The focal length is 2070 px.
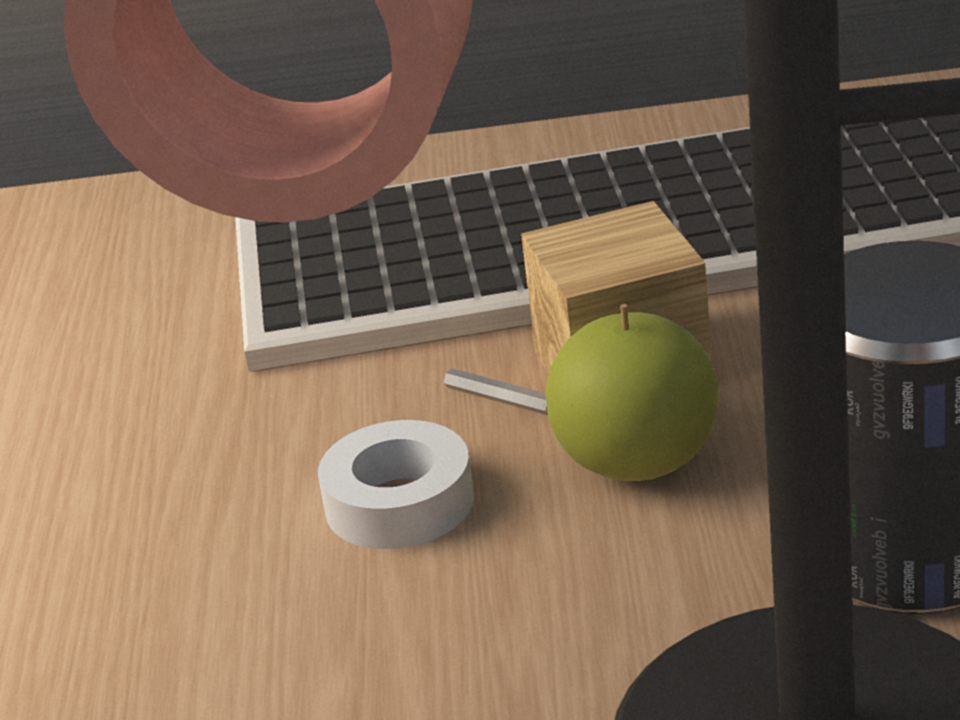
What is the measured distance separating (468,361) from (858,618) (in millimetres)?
247

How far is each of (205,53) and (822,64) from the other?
67.3 centimetres

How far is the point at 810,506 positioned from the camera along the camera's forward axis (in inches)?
23.21

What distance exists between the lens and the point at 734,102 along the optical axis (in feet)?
3.493

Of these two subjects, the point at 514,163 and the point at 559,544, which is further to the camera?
the point at 514,163

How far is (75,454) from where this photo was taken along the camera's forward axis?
858 mm

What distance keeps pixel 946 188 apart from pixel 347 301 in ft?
0.894

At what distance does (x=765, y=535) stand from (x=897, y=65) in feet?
1.590

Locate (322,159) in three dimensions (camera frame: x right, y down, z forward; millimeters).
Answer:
(-43, -55, 572)

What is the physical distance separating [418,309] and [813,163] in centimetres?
38.3

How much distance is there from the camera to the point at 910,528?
2.259ft

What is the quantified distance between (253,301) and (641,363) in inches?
8.90

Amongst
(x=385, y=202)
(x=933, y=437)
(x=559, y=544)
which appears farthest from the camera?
(x=385, y=202)

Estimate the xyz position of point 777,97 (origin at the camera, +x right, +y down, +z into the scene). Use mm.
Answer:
(75, -66, 523)

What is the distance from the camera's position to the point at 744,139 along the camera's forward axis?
0.991 metres

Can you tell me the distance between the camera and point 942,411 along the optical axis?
0.663 metres

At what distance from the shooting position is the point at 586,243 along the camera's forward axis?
83.9 cm

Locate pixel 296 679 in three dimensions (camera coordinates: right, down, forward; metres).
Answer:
(-0.064, 0.111, 0.721)

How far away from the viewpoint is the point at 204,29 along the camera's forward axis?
1.134 metres

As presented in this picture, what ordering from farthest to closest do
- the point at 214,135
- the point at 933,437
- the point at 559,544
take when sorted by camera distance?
the point at 559,544 → the point at 933,437 → the point at 214,135

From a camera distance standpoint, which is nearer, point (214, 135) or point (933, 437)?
point (214, 135)

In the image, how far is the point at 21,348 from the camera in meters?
0.936
